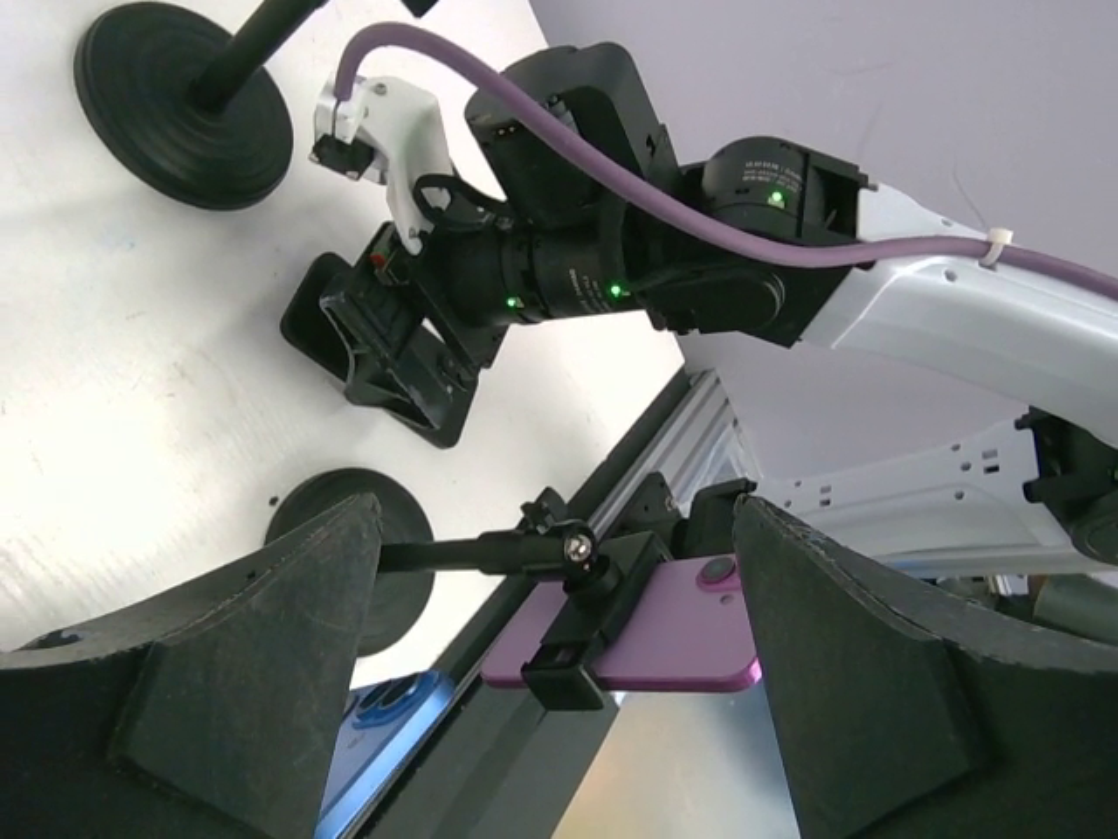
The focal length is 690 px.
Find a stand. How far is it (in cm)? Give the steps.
Location: (177, 95)
Opposite edges: (82, 104), (285, 104)
Size in the image = 285 - 82 = 203 px
Real size ≈ 11.0 cm
Depth = focal length * real size / size in the image = 690 * 11.0 / 203 = 37.4 cm
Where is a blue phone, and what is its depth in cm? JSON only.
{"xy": [390, 715], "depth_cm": 20.1}
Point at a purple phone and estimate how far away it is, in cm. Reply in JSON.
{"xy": [685, 642], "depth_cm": 26.7}
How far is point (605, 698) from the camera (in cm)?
27.8
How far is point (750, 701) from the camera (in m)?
0.765
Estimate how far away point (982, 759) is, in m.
0.061
